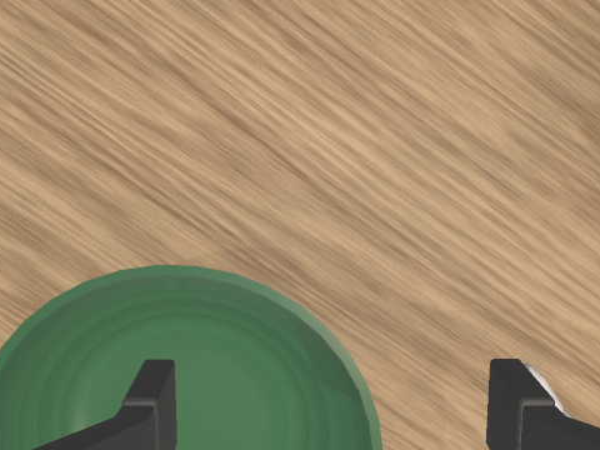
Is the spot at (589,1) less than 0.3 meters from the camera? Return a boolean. True
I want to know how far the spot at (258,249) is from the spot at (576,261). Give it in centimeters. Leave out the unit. 10.0
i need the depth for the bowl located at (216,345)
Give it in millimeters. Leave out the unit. 226
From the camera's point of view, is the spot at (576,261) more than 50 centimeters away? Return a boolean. False
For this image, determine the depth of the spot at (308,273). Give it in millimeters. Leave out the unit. 226
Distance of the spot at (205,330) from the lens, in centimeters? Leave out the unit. 22.4
